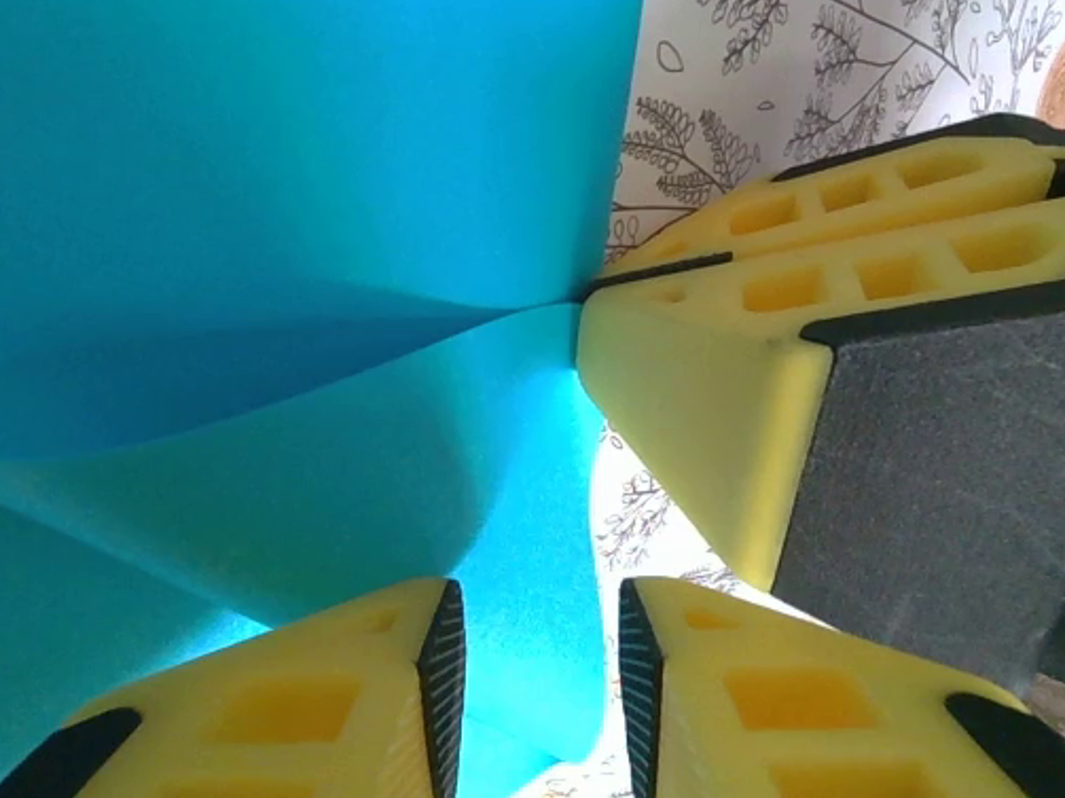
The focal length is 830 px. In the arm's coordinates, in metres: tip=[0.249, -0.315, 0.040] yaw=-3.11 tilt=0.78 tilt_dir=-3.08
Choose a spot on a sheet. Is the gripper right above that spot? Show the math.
Sheet: at (223, 77)
Going straight down, the gripper lands at: (420, 523)
Offset right in the picture ≈ -0.015 m
Offset up in the picture ≈ 0.060 m
Picture right, in the arm's axes = (cos(yaw), sin(yaw)) = (cos(-3.11), sin(-3.11)) = (-1.000, -0.032)
Picture up, in the arm's axes = (-sin(yaw), cos(yaw)) = (0.032, -1.000)
Move = offset right · picture right + offset up · picture up = -0.015 · (-1.000, -0.032) + 0.060 · (0.032, -1.000) = (0.017, -0.060) m
New position = tip + move = (0.249, -0.315) + (0.017, -0.060) = (0.266, -0.375) m
Distance to move = √(0.017² + (-0.060)²) = 0.062 m
Lined up (within 0.02 m)? 0.062 ≥ 0.02, so no
